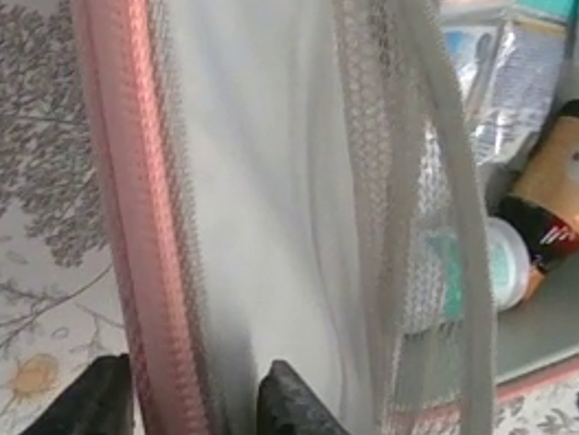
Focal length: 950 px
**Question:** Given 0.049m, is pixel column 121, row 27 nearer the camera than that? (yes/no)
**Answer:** no

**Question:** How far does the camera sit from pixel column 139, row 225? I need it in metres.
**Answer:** 0.11m

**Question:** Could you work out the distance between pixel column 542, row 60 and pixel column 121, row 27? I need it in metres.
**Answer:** 0.38m

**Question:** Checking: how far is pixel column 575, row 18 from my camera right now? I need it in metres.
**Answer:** 0.48m

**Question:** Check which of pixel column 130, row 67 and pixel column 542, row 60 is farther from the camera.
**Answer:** pixel column 542, row 60

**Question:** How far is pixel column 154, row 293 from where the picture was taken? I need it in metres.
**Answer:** 0.12m

